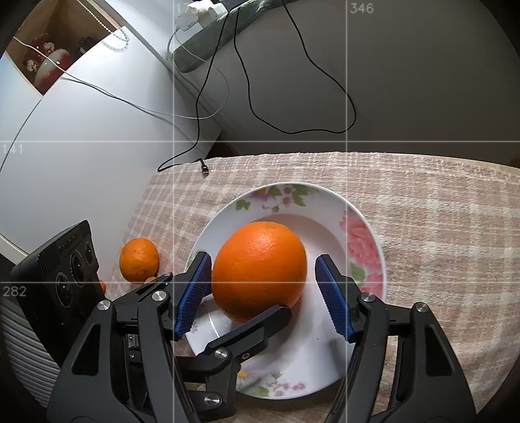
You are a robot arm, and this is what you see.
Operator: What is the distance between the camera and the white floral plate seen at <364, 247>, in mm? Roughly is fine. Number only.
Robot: 118
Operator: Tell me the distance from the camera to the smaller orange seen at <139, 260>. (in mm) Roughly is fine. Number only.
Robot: 236
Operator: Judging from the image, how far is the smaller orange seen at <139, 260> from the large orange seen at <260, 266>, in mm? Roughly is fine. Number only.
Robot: 219
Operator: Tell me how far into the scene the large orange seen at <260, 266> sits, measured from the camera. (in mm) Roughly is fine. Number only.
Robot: 106
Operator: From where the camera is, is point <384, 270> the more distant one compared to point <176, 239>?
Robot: nope
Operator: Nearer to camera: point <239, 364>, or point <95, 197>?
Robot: point <239, 364>
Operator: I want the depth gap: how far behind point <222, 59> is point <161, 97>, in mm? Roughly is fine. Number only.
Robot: 75
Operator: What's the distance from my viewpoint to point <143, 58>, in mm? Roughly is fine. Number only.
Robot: 375
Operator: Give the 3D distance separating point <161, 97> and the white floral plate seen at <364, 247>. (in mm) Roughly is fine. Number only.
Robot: 590
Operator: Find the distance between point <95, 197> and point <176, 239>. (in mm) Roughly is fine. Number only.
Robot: 286
